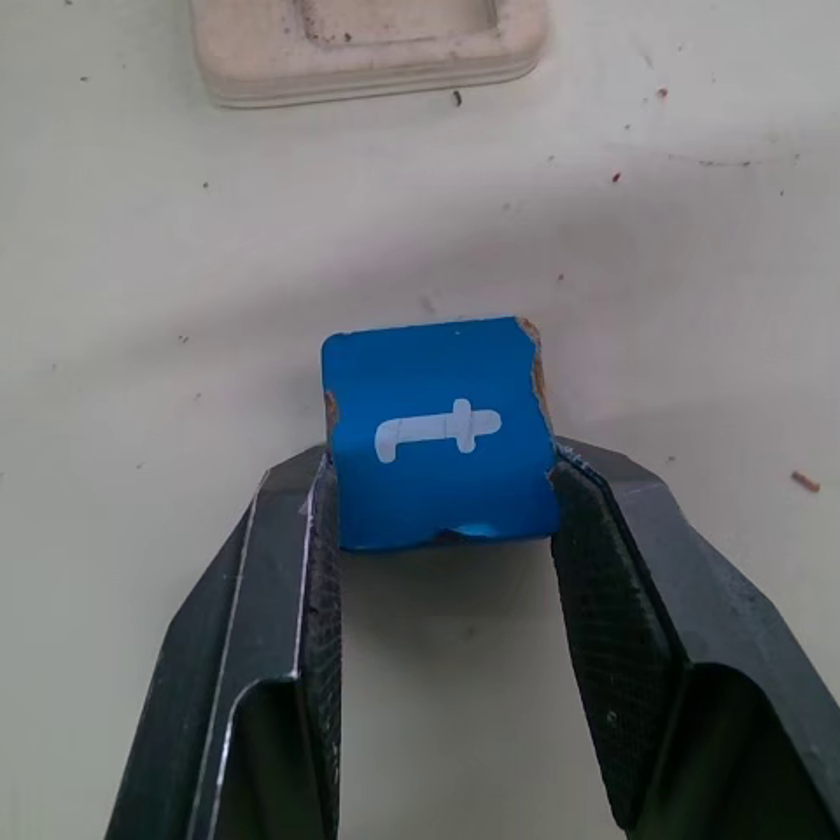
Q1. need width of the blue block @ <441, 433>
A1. 0.030 meters

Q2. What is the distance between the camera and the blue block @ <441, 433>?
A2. 0.094 meters

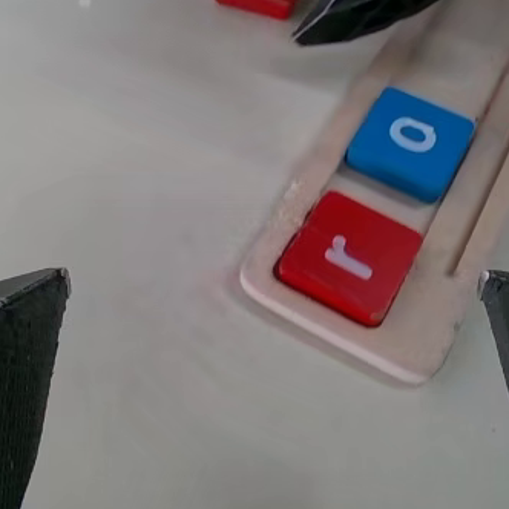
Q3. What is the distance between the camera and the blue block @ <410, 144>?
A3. 0.187 meters

